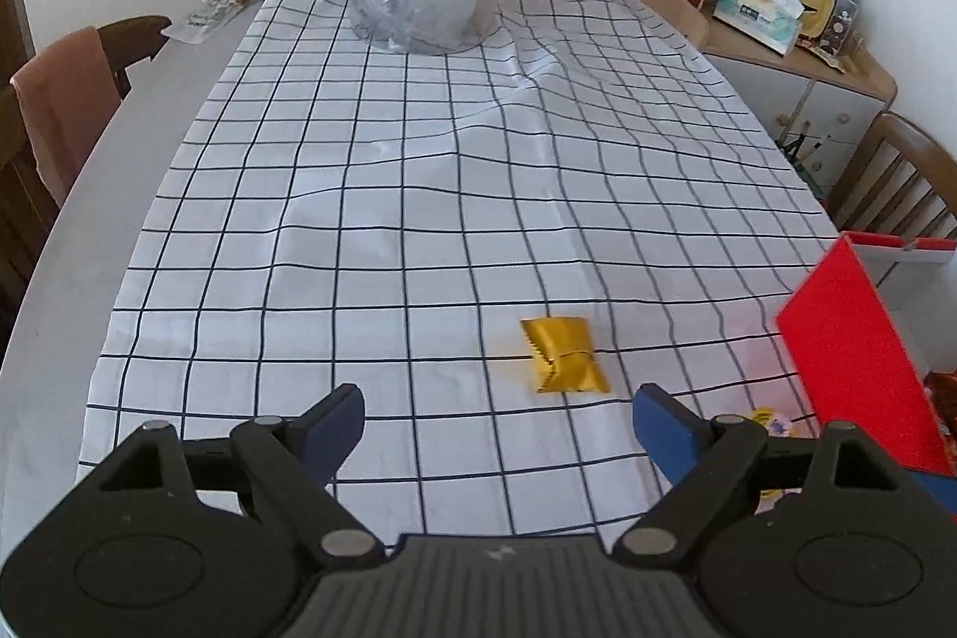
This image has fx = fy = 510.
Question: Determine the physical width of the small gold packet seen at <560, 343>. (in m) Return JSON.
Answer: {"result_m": 0.038}

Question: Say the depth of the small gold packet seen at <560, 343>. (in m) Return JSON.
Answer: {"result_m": 0.314}

